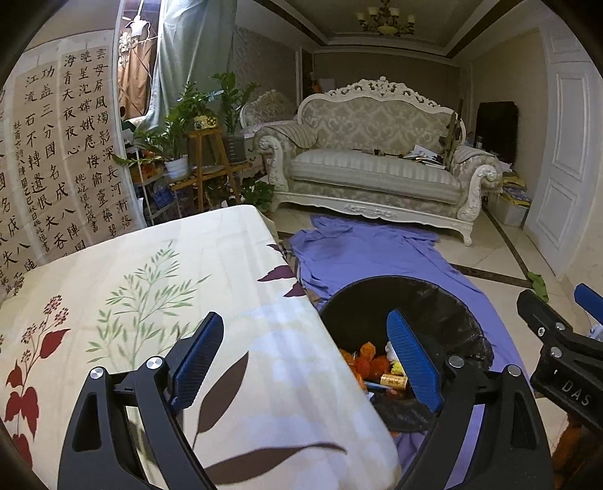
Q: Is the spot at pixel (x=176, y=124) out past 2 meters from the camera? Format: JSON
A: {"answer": false}
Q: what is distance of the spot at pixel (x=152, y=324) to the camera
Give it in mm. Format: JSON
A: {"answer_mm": 223}
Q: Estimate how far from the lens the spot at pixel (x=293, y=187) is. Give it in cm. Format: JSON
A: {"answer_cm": 174.4}
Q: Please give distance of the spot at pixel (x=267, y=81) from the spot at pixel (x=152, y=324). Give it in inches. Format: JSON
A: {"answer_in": 162.6}
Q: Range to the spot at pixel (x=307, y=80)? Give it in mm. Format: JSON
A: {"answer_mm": 4212}
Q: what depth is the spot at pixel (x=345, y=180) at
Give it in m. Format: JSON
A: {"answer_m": 1.537}
